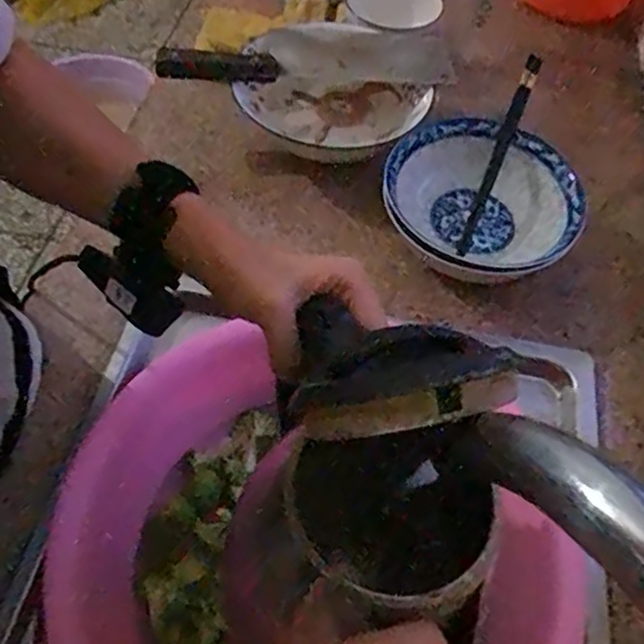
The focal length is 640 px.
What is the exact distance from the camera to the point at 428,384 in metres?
0.211

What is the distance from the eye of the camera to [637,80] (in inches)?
30.47

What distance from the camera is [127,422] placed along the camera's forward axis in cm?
49.7

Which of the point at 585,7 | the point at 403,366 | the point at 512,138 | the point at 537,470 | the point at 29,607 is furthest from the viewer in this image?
the point at 585,7

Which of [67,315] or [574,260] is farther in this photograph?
[574,260]

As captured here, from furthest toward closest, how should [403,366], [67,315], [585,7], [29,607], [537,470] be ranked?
[585,7], [67,315], [29,607], [403,366], [537,470]

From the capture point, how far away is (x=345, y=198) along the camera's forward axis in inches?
25.12

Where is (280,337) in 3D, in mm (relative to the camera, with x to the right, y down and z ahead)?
(-22, 8, 337)

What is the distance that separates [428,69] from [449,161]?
0.355 feet

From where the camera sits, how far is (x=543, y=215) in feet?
1.955

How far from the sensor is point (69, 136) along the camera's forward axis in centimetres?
37.8

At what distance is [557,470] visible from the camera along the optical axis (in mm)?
174

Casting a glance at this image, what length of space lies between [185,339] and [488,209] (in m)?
0.311

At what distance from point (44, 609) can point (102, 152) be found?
29.9 centimetres

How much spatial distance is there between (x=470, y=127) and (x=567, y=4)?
356 mm

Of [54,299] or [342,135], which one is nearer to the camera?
[54,299]

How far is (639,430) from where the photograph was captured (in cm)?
52.1

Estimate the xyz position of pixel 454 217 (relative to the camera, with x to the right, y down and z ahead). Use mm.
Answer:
(126, -99, 609)

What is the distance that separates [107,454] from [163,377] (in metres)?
0.072

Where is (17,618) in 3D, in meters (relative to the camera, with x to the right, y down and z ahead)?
(-0.198, 0.193, 0.418)

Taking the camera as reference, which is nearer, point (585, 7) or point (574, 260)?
point (574, 260)

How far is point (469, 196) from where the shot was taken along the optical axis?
0.618 meters

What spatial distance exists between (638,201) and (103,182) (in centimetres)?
52.8
